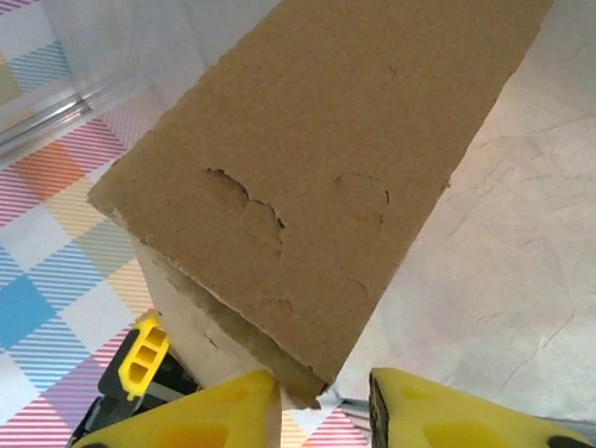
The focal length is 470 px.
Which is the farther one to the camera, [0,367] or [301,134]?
[0,367]

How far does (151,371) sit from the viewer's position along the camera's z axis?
0.278m

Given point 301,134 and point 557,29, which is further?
point 557,29

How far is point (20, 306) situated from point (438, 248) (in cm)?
71.8

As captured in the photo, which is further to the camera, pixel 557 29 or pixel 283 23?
pixel 557 29

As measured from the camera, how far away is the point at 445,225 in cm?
28.6

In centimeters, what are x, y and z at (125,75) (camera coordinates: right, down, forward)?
(-21.1, -18.2, 57.6)

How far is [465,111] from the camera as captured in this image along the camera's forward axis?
0.339 feet

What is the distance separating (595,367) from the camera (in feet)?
0.859

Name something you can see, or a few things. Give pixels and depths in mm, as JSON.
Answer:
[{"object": "box", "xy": [336, 130], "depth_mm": 95}]

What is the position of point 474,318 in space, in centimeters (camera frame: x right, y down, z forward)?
(12.5, 6.7, 32.6)

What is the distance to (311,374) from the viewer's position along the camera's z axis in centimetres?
8.7

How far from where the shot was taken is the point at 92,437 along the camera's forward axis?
6.9cm

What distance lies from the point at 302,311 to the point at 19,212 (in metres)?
0.866

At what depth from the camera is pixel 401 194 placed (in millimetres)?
94

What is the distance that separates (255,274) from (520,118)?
16.4cm

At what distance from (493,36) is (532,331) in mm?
231

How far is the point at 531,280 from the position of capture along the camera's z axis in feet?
0.848
